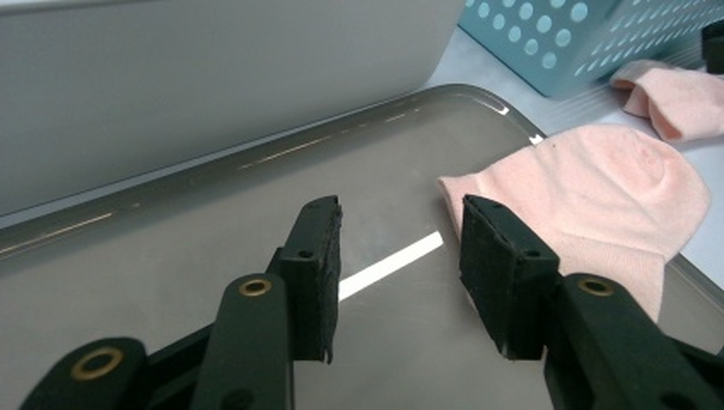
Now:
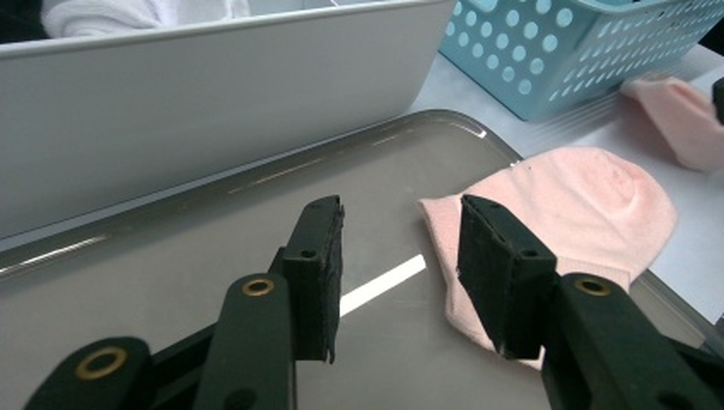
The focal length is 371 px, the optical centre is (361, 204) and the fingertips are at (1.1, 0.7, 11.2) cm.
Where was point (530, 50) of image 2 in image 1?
[556, 21]
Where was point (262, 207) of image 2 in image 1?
[273, 185]
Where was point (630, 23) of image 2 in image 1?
out of view
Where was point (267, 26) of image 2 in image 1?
out of view
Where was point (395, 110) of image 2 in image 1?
[411, 85]
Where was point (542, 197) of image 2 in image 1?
[567, 176]
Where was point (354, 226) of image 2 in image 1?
[370, 204]
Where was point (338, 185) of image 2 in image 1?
[353, 162]
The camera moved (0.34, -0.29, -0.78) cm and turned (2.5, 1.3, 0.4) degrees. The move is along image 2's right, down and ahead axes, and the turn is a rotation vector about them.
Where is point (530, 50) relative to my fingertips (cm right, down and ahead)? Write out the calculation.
Match in image 1: (556, 21)
Lens distortion: small, but the point shifts too little to triangulate reliably
Depth ≈ 22.9 cm
Right of the camera = (x − centre x) × depth ÷ focal length = (530 − 361) × 22.9 ÷ 371 = 10.4 cm
Down from the camera = (y − centre y) × depth ÷ focal length = (50 − 204) × 22.9 ÷ 371 = -9.5 cm
Offset = (right, down, depth) − fingertips = (10.4, -9.5, 22.9) − (1.1, 0.7, 11.2) = (9.3, -10.2, 11.7) cm
Between the fingers? no
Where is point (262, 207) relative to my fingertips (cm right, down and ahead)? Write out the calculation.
Match in image 1: (273, 185)
Lens distortion: small
With the camera's turn undone = (273, 185) rotated by (-2.5, -1.3, -0.4) degrees = (264, 202)
Disparity in y = 202 − 207 = -5 px, too small to triangulate
Depth ≈ 17.0 cm
Right of the camera = (x − centre x) × depth ÷ focal length = (262 − 361) × 17.0 ÷ 371 = -4.5 cm
Down from the camera = (y − centre y) × depth ÷ focal length = (207 − 204) × 17.0 ÷ 371 = 0.1 cm
Offset = (right, down, depth) − fingertips = (-4.5, 0.1, 17.0) − (1.1, 0.7, 11.2) = (-5.6, -0.6, 5.8) cm
Between the fingers? no
